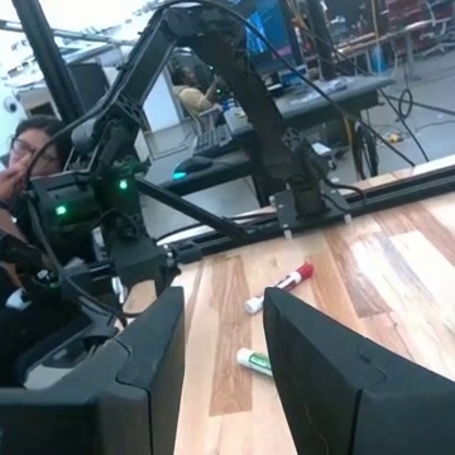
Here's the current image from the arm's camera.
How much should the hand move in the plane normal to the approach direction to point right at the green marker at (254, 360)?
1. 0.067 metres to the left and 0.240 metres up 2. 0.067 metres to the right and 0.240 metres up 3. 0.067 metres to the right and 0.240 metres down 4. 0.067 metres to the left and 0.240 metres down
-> 3
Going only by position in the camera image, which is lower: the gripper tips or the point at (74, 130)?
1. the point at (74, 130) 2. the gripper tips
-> 2
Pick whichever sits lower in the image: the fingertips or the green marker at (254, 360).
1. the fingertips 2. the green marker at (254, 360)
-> 2
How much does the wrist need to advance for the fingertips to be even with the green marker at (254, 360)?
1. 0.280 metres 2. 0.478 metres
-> 1
